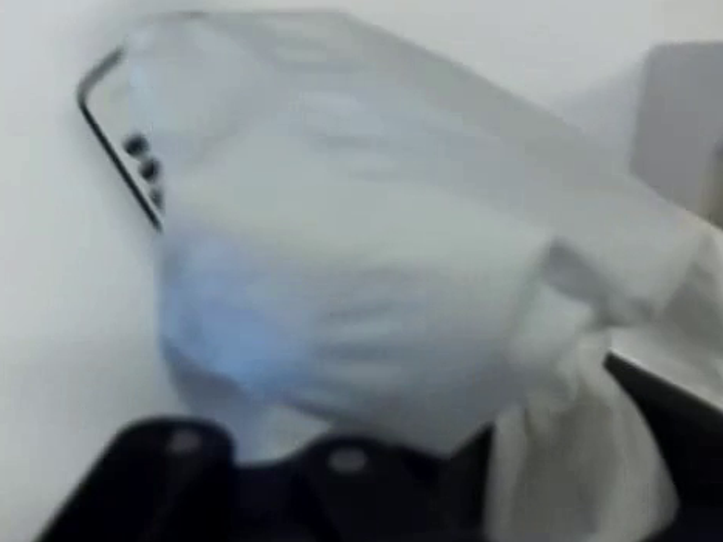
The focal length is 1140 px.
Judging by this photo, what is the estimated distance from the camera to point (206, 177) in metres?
0.145

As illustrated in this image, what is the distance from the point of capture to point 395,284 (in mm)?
139

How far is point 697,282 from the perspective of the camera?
156mm

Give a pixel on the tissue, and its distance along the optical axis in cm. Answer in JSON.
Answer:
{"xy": [342, 211], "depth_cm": 14.2}

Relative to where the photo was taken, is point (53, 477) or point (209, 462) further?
point (53, 477)

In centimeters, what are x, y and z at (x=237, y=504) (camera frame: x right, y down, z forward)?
(-1.4, 2.6, 12.4)

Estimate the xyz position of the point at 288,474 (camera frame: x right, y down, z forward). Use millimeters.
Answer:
(-8, 23, 126)

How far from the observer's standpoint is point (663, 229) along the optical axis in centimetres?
15.1

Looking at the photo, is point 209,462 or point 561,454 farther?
point 561,454

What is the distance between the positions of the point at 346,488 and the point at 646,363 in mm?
56

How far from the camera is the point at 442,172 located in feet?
0.476

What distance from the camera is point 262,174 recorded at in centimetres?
14.5

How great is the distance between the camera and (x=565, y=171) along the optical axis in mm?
151

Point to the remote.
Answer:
[118,141]

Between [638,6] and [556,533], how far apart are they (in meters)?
0.260

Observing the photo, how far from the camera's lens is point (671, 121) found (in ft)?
1.108

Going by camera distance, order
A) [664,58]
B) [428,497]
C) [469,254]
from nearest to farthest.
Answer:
[428,497] < [469,254] < [664,58]

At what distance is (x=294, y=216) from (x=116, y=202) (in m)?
0.241
